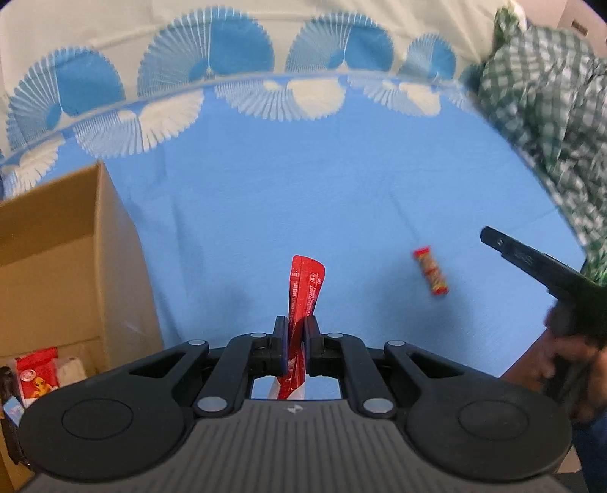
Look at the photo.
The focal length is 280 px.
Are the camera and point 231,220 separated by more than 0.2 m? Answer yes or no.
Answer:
yes
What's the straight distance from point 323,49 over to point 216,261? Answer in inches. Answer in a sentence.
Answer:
The distance separating point 323,49 and point 216,261 is roughly 19.6 in.
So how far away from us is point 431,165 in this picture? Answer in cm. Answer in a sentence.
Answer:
Point 431,165 is at a depth of 45.7 cm.
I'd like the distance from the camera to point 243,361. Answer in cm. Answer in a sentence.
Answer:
Seen from the camera, point 243,361 lies at a depth of 8.1 cm.
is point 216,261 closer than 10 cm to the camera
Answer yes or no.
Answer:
no
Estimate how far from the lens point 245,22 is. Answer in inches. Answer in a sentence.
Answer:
In camera coordinates, point 245,22 has a depth of 15.2 in.
